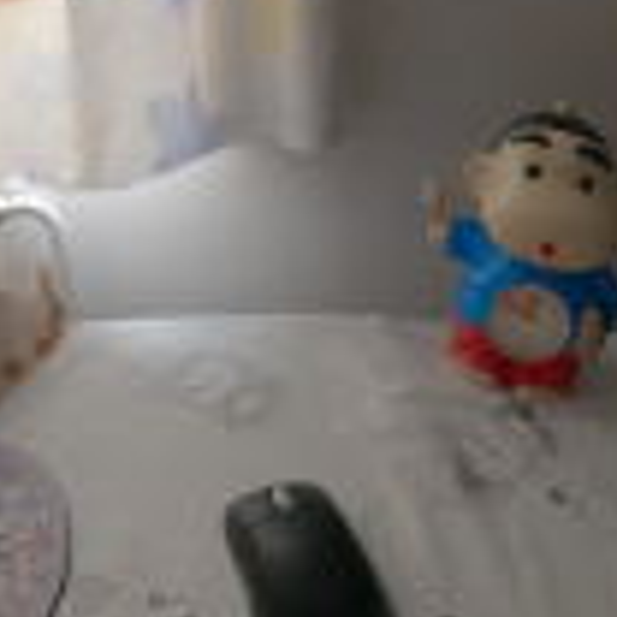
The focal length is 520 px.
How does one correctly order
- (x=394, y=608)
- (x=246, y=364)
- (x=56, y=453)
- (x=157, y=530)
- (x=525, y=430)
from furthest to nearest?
1. (x=246, y=364)
2. (x=525, y=430)
3. (x=56, y=453)
4. (x=157, y=530)
5. (x=394, y=608)

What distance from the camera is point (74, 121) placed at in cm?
52.9

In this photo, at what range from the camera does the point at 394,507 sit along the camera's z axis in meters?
0.29

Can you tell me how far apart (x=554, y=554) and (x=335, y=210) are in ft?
1.71

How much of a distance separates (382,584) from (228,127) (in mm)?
555

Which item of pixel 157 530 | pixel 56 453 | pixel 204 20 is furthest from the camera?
pixel 204 20

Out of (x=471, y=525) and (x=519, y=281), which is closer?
(x=471, y=525)

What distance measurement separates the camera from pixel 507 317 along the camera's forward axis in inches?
14.56

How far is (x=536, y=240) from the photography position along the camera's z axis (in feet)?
1.05

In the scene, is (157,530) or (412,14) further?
(412,14)

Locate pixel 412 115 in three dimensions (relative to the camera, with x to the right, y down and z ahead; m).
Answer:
(0.127, -0.252, 0.622)

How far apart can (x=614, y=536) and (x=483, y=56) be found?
22.24 inches

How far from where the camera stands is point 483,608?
22.6 centimetres

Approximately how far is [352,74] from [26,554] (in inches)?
23.65

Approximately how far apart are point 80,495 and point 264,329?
0.23 meters

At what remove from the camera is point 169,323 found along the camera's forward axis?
48.2cm

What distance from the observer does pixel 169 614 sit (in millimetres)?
221

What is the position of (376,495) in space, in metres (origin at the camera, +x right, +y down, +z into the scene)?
(0.042, 0.111, 0.297)

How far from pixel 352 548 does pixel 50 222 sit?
1.957 feet

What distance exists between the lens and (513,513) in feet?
0.93

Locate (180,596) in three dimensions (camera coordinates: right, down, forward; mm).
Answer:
(-68, 144, 231)

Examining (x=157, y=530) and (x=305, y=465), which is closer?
(x=157, y=530)

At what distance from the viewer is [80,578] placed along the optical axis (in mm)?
235
